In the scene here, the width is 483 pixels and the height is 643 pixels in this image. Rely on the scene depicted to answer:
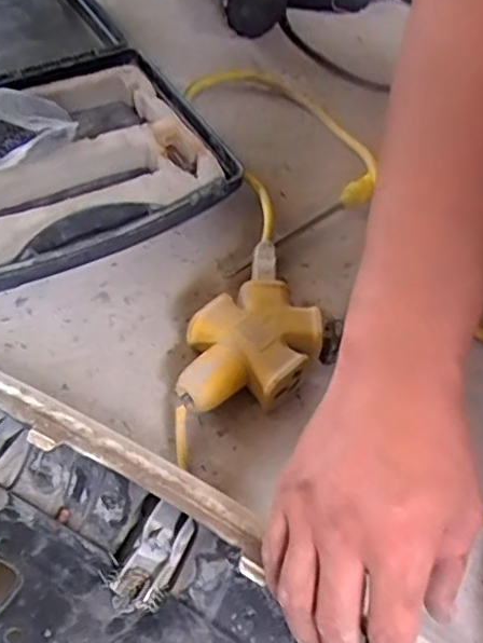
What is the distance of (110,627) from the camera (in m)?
0.313

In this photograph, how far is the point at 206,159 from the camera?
0.559m

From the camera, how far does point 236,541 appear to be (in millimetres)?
318

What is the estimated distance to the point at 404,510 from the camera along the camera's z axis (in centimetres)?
25.8

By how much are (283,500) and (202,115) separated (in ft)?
1.386

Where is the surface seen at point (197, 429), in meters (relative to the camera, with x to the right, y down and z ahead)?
(-0.031, 0.077, 0.425)

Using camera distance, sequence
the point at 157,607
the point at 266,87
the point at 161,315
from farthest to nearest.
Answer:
1. the point at 266,87
2. the point at 161,315
3. the point at 157,607

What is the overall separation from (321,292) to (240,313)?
3.87 inches

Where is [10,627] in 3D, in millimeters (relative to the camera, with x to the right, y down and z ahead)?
(-121, 160, 299)

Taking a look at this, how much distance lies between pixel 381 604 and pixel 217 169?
1.278 feet

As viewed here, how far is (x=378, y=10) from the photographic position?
0.782 m

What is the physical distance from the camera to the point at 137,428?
0.420 meters

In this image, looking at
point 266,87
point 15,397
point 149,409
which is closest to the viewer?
point 15,397

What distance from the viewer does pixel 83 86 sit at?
0.587m

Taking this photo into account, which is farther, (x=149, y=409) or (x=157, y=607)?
(x=149, y=409)

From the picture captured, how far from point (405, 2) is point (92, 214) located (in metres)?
0.516

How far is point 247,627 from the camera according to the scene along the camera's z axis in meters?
0.333

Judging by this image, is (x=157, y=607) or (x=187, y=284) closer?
(x=157, y=607)

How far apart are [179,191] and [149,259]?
0.062 m

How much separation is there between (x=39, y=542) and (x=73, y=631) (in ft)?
0.192

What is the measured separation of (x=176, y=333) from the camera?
47.7 cm

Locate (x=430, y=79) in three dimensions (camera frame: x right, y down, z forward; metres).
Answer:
(0.085, -0.108, 0.304)
